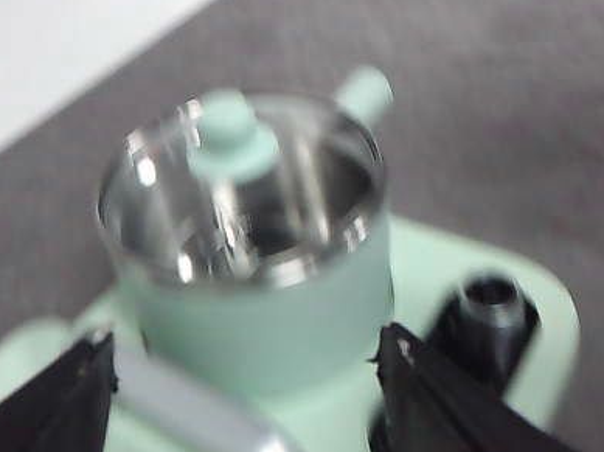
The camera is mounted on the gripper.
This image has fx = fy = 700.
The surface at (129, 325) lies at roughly 0.43 metres from the camera.
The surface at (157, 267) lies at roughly 0.34 metres from the camera.
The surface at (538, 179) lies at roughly 0.58 metres from the camera.
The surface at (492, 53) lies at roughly 0.74 metres from the camera.
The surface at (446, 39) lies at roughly 0.77 metres from the camera.
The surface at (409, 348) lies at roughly 0.11 metres from the camera.
